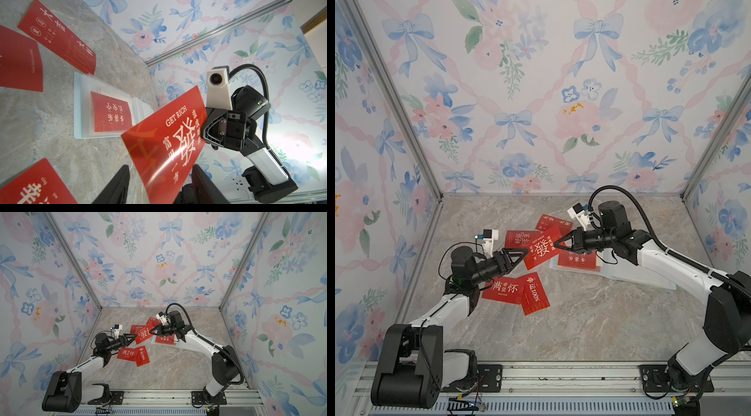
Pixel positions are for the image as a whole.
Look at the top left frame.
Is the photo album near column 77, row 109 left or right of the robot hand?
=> left
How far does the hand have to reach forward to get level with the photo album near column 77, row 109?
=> approximately 149 millimeters
